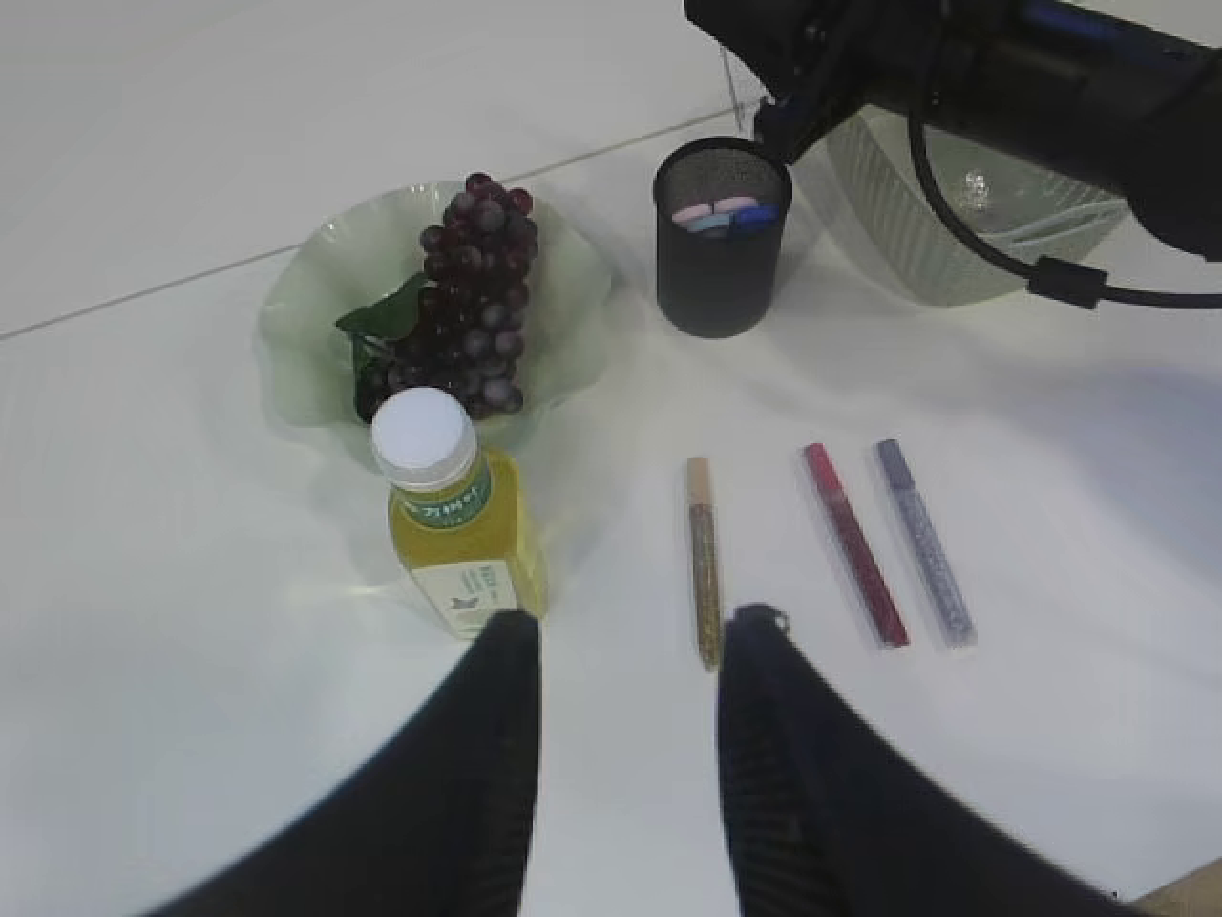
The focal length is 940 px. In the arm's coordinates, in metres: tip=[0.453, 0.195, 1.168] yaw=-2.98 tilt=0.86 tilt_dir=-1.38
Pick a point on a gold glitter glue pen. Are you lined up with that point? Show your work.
Gold glitter glue pen: pixel (707, 574)
Where the gripper would land if it went straight down: (646, 870)
Gap right in the picture ≈ 0.037 m
Gap up in the picture ≈ 0.155 m
Picture right, in the arm's axes = (cos(yaw), sin(yaw)) = (cos(-2.98), sin(-2.98)) = (-0.987, -0.161)
Picture up, in the arm's axes = (-sin(yaw), cos(yaw)) = (0.161, -0.987)
Move = gap right × picture right + gap up × picture up = 0.037 × (-0.987, -0.161) + 0.155 × (0.161, -0.987) = (-0.012, -0.159) m
Goal = tip + move = (0.453, 0.195) + (-0.012, -0.159) = (0.441, 0.036) m
Distance to move = √((-0.012)² + (-0.159)²) = 0.159 m
Lined up (within 0.02 m)? 0.159 ≥ 0.02, so no
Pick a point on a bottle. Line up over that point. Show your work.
Bottle: pixel (461, 524)
Where the gripper would land if it went straight down: (646, 870)
Gap right in the picture ≈ -0.079 m
Gap up in the picture ≈ 0.128 m
Picture right, in the arm's axes = (cos(yaw), sin(yaw)) = (cos(-2.98), sin(-2.98)) = (-0.987, -0.161)
Picture up, in the arm's axes = (-sin(yaw), cos(yaw)) = (0.161, -0.987)
Move = gap right × picture right + gap up × picture up = -0.079 × (-0.987, -0.161) + 0.128 × (0.161, -0.987) = (0.099, -0.114) m
Goal = tip + move = (0.453, 0.195) + (0.099, -0.114) = (0.552, 0.081) m
Distance to move = √(0.099² + (-0.114)²) = 0.151 m
Already lined up (within 0.02 m)? 0.151 ≥ 0.02, so no
